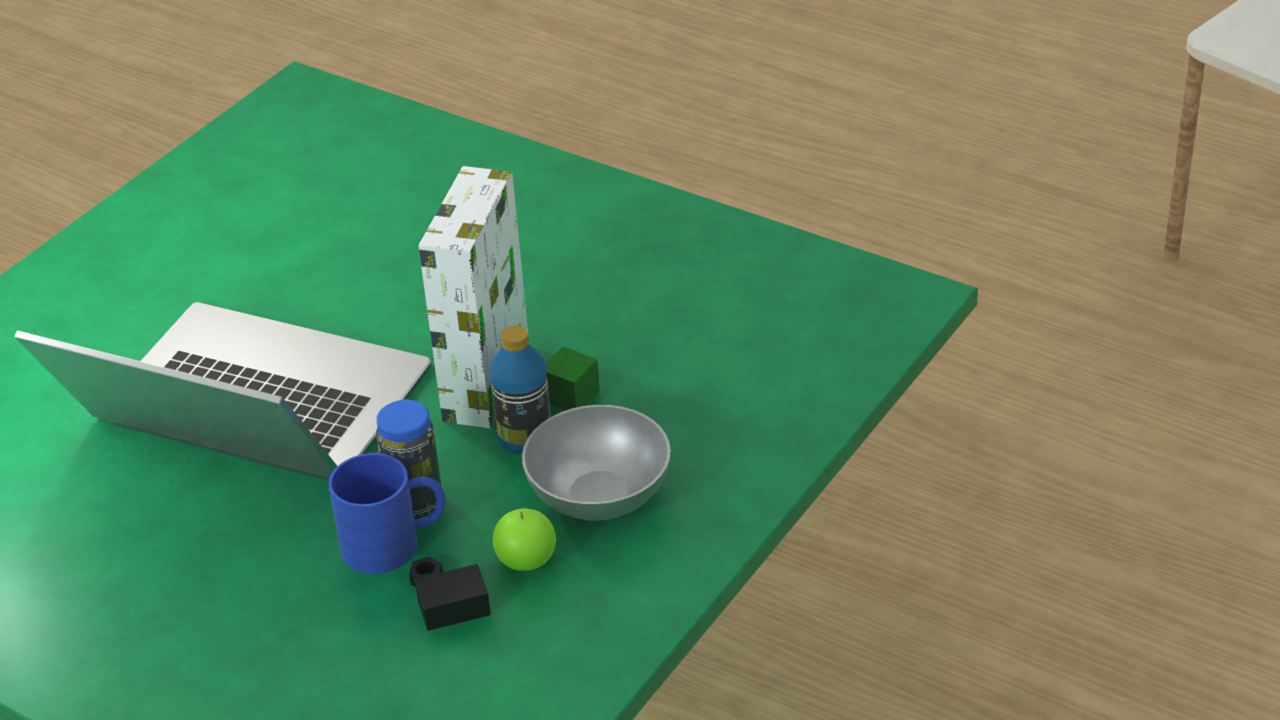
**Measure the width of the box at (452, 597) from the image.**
Roughly 0.07 m

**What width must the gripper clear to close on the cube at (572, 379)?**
Roughly 0.06 m

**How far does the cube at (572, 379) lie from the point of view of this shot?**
Roughly 2.55 m

